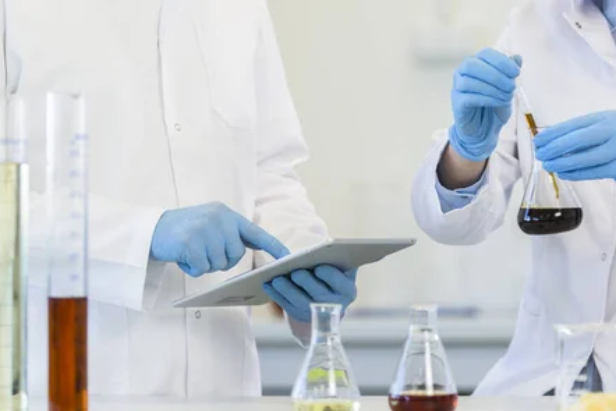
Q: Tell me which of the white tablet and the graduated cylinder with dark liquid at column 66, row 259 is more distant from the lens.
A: white tablet
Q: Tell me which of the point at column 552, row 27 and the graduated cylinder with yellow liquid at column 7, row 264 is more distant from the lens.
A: point at column 552, row 27
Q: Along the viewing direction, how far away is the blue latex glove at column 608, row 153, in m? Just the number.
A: 1.81
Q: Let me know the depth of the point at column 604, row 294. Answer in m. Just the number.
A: 1.97
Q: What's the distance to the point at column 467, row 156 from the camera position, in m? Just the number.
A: 1.99
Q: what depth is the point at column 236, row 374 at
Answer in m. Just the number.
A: 1.93
